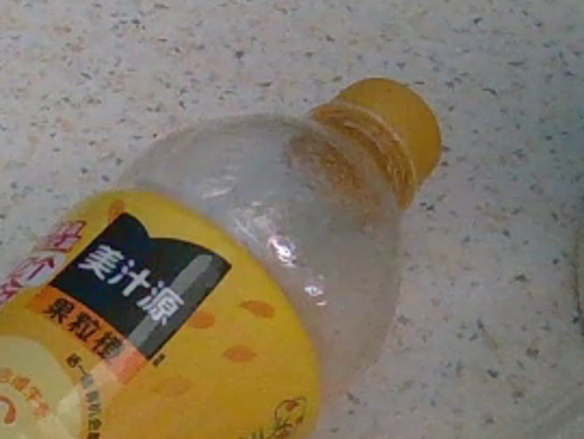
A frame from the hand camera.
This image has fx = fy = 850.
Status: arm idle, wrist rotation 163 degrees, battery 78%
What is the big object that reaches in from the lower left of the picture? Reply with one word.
Bottle
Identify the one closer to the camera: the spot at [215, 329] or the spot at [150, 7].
The spot at [215, 329].
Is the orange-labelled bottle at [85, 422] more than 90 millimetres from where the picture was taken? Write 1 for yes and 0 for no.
1
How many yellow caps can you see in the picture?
There is one yellow cap.
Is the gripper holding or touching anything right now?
Nothing that can be seen
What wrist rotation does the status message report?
The wrist rotation is reported as 163 degrees.
